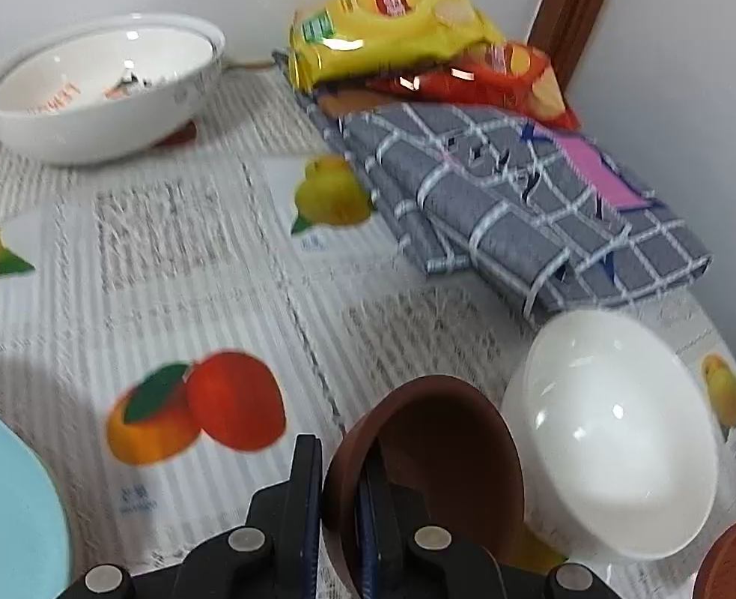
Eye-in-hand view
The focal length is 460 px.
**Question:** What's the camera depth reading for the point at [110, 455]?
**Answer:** 16.9 cm

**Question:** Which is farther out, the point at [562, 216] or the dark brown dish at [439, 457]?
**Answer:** the point at [562, 216]

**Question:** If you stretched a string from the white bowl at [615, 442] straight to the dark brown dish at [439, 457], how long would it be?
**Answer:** 14.1 cm

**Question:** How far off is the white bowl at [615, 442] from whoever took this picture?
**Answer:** 21.5 cm

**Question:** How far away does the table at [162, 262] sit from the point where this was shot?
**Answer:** 23.9 cm

